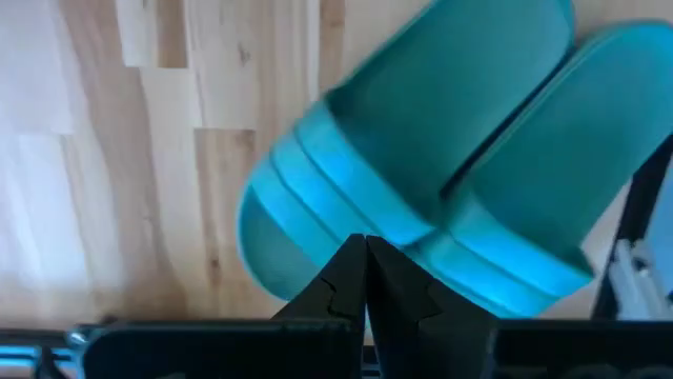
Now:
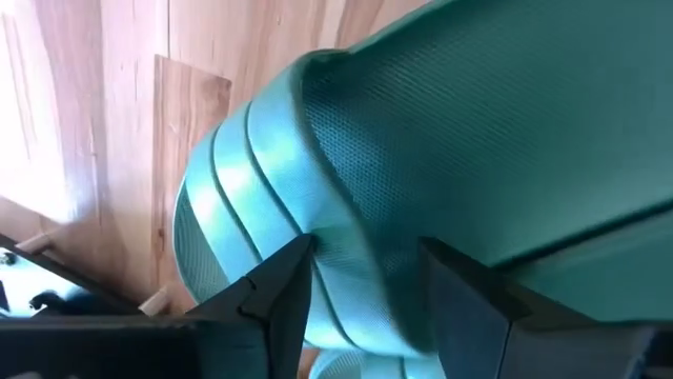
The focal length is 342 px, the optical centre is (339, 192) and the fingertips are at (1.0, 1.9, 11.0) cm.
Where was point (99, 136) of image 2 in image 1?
[151, 202]
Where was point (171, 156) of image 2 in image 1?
[217, 198]
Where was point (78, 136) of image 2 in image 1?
[132, 206]
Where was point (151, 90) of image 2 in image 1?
[193, 153]
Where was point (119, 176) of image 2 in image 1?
[171, 226]
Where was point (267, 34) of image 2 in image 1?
[274, 96]
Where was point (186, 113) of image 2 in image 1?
[224, 162]
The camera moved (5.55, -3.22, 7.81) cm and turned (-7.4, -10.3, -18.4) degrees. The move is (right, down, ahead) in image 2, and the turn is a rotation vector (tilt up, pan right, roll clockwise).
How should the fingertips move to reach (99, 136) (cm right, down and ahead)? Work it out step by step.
In image 1: (151, 202)
Lens distortion: small
Without the rotation = (151, 202) rotated by (7.4, 10.3, 18.4) degrees = (234, 112)
Shift in x = 234 - 99 = 135 px
Pixels from centre = 234 - 339 = -105 px
Depth = (focal length · move right - pixels from centre · move ahead) / shift = (342 · 5.55 - (-105) · 7.81) / 135 = (1898.1 - (-820.05)) / 135 = 2718.15 / 135 = 20.1 cm
Right of the camera ≈ -14.3 cm
Down from the camera ≈ -3.4 cm
From the fingertips = (right, down, depth) - fingertips = (-14.3, -3.4, 20.1) - (1.0, 1.9, 11.0) = (-15.3, -5.3, 9.1) cm
Between the fingers? no
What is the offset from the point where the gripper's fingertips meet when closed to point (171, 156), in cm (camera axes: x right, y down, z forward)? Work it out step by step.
In image 1: (217, 198)
Lens distortion: small
Without the rotation = (217, 198) rotated by (7.4, 10.3, 18.4) degrees = (292, 127)
Shift in x = 292 - 171 = 121 px
Pixels from centre = 292 - 339 = -47 px
Depth = (focal length · move right - pixels from centre · move ahead) / shift = (342 · 5.55 - (-47) · 7.81) / 121 = (1898.1 - (-367.07)) / 121 = 2265.17 / 121 = 18.7 cm
Right of the camera = (x - centre x) · depth / focal length = (171 - 339) · 18.7 / 342 = -9.2 cm
Down from the camera = (y - centre y) · depth / focal length = (156 - 192) · 18.7 / 342 = -2.0 cm
From the fingertips = (right, down, depth) - fingertips = (-9.2, -2.0, 18.7) - (1.0, 1.9, 11.0) = (-10.2, -3.9, 7.7) cm
Between the fingers? no
